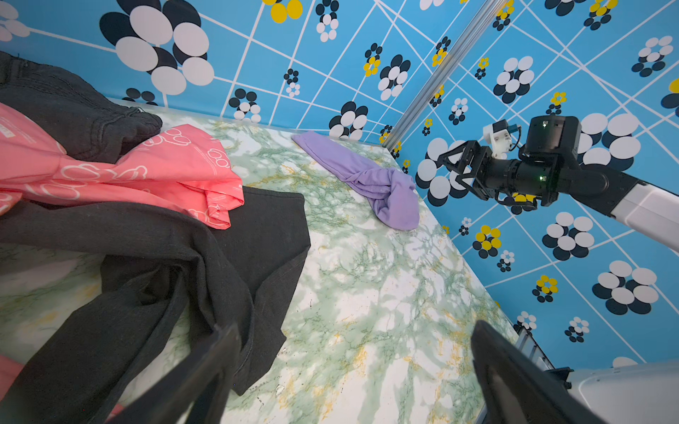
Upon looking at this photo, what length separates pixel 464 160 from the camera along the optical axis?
1.549 feet

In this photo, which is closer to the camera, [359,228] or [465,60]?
[359,228]

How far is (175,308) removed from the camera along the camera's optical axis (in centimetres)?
24.7

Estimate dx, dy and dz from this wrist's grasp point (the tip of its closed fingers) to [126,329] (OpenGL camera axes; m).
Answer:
(-0.197, -0.057, -0.113)

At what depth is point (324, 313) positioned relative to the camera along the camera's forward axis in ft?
1.287

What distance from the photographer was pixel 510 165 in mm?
435

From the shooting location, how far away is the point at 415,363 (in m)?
0.428

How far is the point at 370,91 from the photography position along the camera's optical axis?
29.79 inches

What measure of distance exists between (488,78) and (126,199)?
896mm

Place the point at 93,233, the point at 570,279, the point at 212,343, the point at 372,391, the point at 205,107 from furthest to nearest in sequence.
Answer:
the point at 570,279, the point at 205,107, the point at 372,391, the point at 93,233, the point at 212,343

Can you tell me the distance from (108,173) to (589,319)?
973mm

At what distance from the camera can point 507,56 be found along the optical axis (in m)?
0.702

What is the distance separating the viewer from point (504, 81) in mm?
710

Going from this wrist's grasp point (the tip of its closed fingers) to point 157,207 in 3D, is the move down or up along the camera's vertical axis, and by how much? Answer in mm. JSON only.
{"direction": "up", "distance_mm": 40}

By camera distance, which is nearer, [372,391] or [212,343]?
[212,343]

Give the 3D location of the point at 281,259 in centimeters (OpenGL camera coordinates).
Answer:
(-12.1, -9.8, -40.3)

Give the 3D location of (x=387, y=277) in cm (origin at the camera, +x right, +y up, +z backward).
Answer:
(7.6, -16.4, -52.1)

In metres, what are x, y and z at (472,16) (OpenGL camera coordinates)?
(0.365, 0.521, -0.728)

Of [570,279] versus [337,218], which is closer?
[337,218]

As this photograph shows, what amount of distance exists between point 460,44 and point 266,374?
94.3 centimetres

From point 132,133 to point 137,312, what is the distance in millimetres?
208

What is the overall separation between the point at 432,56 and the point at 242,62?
0.579m

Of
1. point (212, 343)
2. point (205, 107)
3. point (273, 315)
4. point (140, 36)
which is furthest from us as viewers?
point (205, 107)

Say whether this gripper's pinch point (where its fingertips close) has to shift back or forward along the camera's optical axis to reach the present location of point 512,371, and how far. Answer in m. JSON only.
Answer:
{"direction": "back", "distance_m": 0.024}

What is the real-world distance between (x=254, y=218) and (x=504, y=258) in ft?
2.344

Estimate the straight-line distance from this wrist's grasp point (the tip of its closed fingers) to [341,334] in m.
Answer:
0.331

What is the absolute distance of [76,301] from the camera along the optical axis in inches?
9.93
